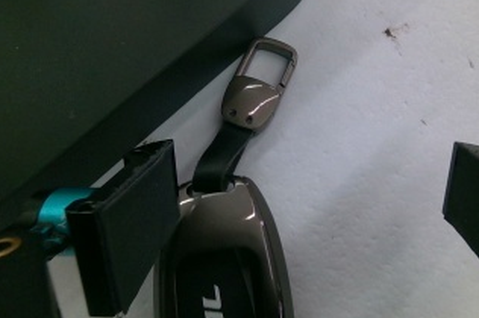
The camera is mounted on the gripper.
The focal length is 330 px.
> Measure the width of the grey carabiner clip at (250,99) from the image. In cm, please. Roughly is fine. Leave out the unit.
2
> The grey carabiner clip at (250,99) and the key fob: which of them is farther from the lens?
grey carabiner clip
